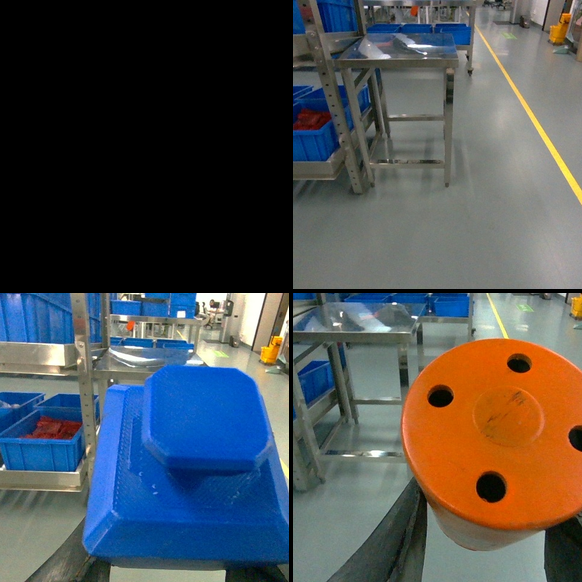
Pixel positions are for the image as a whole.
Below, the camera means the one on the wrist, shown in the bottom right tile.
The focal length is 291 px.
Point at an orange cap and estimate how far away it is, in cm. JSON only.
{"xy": [508, 440], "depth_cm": 6.3}
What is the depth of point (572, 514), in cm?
6.0
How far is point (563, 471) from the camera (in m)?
0.06
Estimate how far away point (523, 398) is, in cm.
6.5
